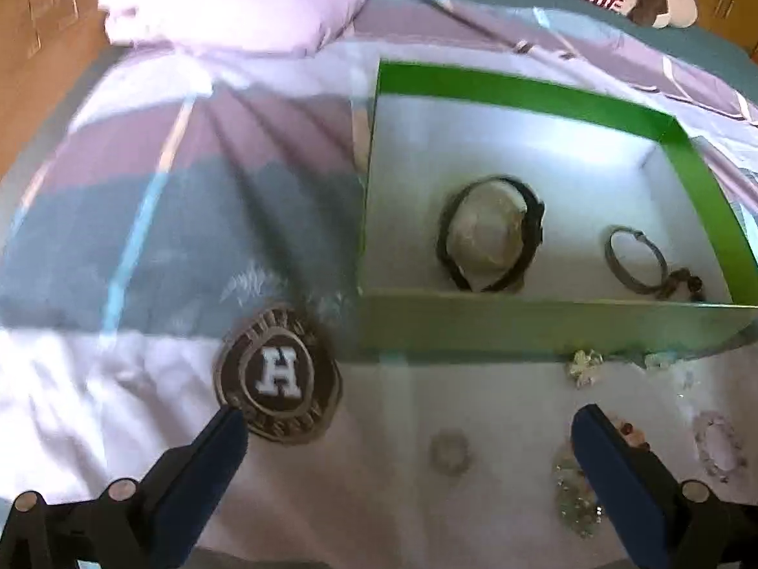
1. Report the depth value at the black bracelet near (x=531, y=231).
23.7 centimetres
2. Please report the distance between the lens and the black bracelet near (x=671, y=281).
27.1 centimetres
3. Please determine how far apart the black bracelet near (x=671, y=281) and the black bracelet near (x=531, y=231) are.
14.3 centimetres
